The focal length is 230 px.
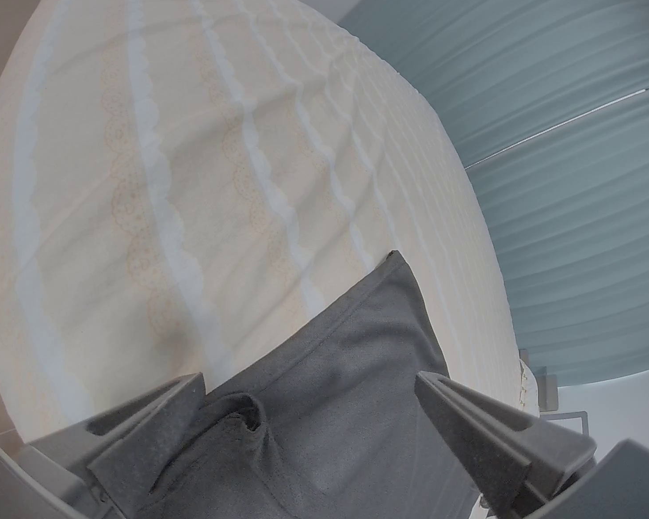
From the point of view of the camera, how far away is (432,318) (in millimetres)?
286

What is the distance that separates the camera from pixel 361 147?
0.271 m

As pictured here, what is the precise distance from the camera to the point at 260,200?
0.152 meters

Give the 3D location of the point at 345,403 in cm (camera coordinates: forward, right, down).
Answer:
(14.9, 1.7, 10.4)

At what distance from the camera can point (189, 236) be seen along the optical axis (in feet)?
0.373

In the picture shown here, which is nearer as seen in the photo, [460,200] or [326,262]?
[326,262]

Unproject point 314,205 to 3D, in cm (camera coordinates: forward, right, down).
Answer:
(18.7, -0.8, -4.4)

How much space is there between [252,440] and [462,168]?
1.196m

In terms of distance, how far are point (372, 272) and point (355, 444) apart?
14.7cm

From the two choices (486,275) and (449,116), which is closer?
(486,275)

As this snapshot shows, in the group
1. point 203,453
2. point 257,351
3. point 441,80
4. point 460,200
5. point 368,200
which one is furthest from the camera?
point 441,80

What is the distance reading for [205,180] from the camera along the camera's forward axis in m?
0.127

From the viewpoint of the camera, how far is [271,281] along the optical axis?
0.141 meters

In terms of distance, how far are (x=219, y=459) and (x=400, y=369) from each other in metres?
0.172

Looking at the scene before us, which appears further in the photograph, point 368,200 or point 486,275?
point 486,275

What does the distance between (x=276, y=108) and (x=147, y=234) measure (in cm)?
16.1

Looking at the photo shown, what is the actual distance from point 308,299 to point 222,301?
0.061 meters

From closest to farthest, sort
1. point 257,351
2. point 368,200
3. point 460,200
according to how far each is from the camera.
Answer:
point 257,351, point 368,200, point 460,200

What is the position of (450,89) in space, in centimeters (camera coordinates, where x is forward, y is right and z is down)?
(123.9, 87.1, -115.3)

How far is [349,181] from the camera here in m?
0.231

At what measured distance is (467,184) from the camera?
91.3 cm

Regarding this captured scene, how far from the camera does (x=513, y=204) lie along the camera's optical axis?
121.6 cm

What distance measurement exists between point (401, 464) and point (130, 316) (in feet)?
0.860
